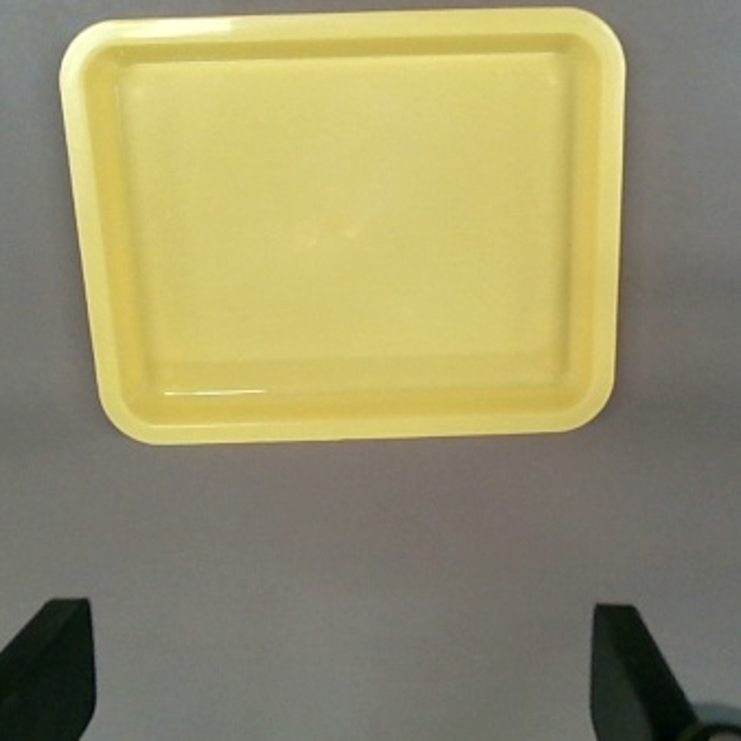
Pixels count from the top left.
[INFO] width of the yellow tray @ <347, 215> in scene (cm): 33.0
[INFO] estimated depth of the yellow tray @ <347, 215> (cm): 54.4
